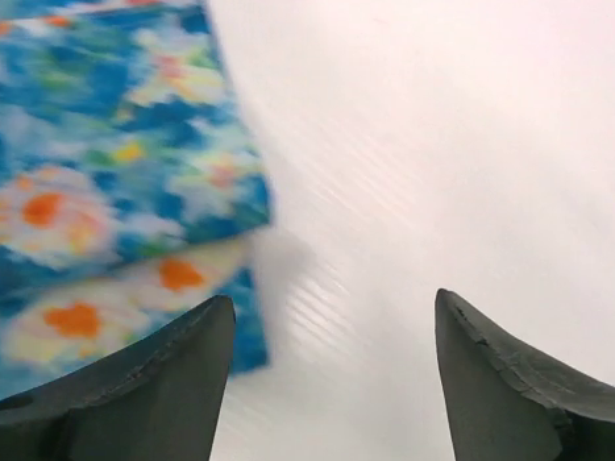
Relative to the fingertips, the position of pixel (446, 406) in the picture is lower.
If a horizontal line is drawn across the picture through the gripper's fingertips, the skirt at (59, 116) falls above it.
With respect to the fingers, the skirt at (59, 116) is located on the left.
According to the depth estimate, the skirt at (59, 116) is 18cm from the camera.
